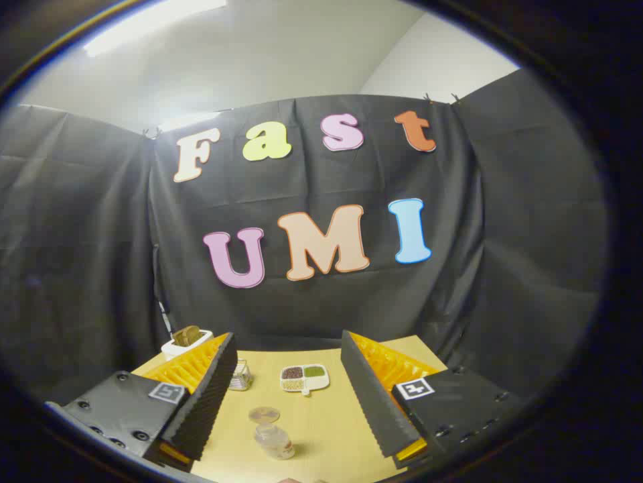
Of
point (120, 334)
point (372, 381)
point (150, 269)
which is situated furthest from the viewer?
point (150, 269)

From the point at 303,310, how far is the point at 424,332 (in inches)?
23.14

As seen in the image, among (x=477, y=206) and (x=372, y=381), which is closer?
(x=372, y=381)

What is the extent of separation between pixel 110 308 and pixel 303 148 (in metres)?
1.288

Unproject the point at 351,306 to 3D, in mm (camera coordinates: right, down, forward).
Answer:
(135, 312, 892)

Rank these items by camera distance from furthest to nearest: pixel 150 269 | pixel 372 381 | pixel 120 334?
pixel 150 269, pixel 120 334, pixel 372 381

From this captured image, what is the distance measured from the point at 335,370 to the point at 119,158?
1522 millimetres

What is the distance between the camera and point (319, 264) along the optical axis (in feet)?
2.929

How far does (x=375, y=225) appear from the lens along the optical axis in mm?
888

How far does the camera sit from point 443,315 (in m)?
0.854

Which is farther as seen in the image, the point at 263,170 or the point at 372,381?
the point at 263,170

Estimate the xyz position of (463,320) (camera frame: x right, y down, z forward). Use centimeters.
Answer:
(72.0, 42.4, 84.9)

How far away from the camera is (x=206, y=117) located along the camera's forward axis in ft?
3.096

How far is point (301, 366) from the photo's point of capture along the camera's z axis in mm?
627

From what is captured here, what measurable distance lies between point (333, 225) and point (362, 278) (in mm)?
278

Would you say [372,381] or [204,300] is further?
[204,300]

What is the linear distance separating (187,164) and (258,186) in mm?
464

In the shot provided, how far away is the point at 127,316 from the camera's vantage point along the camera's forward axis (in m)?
0.725

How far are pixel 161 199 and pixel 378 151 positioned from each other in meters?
1.139

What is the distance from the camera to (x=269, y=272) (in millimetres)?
913

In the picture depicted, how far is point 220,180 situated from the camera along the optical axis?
0.930 metres

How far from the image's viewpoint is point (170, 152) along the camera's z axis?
3.070ft

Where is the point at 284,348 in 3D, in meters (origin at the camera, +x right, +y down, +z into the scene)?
(-0.159, 0.579, 0.915)
